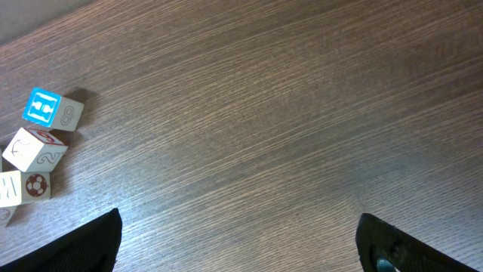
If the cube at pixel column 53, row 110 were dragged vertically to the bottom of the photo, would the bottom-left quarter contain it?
yes

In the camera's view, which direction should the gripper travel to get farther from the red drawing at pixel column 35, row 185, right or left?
right

